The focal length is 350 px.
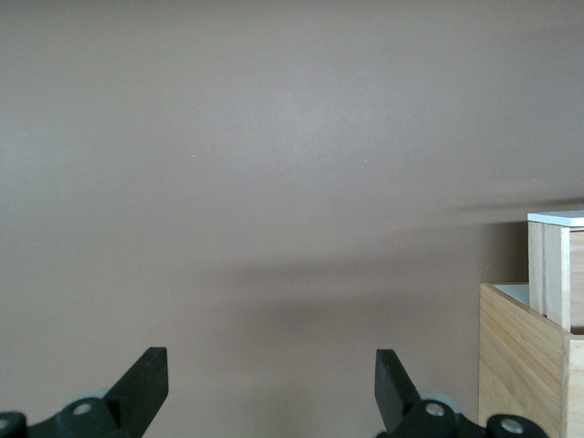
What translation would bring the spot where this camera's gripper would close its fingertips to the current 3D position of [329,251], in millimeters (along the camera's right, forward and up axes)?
(67, 412, 16)

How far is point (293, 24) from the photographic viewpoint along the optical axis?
530mm

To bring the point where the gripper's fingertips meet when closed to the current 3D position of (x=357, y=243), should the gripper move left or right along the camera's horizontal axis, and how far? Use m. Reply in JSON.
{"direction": "right", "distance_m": 0.111}

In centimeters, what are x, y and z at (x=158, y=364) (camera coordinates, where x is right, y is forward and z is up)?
(-5.5, 14.2, -5.7)

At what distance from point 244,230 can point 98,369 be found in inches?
14.89

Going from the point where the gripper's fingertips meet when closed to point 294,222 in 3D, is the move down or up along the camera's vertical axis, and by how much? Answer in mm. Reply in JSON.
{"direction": "up", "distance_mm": 63}

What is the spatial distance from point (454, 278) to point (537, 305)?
14.4 cm

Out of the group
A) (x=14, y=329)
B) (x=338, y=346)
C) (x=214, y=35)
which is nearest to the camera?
(x=214, y=35)

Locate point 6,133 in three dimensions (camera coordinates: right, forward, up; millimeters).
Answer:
(-480, 585, 149)

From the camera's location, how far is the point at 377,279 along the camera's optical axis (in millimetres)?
577

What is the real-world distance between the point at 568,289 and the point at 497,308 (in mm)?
150

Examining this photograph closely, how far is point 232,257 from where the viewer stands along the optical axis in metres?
0.59

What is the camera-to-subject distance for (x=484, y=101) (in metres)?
0.53

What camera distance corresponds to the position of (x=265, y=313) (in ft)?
1.97

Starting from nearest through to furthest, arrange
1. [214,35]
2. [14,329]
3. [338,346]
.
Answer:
1. [214,35]
2. [338,346]
3. [14,329]

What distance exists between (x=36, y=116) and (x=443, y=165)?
66.2cm

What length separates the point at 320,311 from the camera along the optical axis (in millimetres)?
592

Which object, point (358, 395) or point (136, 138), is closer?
point (136, 138)

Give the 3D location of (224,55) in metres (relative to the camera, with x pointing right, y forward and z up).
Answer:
(-0.108, 0.543, 0.259)

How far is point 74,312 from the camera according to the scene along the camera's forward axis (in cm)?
62.5

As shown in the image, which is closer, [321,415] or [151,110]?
[151,110]

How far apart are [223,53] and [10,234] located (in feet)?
1.58

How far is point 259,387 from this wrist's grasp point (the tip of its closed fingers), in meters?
0.51

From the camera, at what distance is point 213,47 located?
54.2cm

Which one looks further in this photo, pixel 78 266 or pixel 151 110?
pixel 78 266

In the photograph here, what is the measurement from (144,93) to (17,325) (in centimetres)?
47.8

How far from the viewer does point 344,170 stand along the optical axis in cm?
55.6
